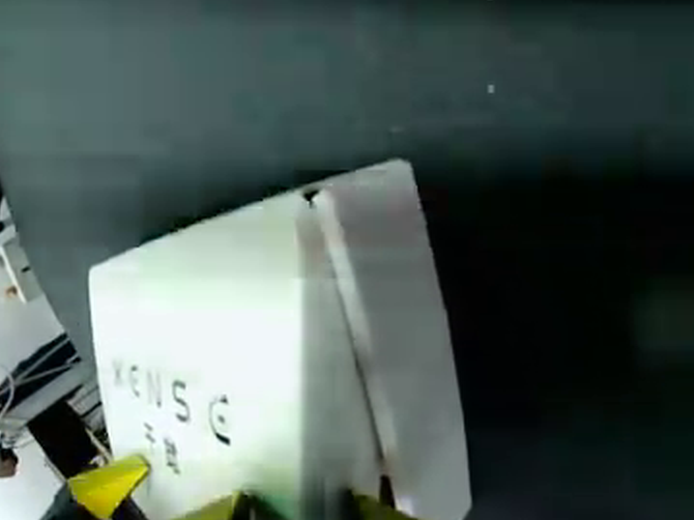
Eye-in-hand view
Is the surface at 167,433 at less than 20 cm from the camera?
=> Yep.
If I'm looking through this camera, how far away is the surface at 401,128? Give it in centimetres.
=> 11.1 cm.
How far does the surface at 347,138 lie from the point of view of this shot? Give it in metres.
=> 0.123 m.
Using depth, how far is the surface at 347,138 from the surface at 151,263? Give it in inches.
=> 3.6 in.
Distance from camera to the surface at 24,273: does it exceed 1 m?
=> Yep.
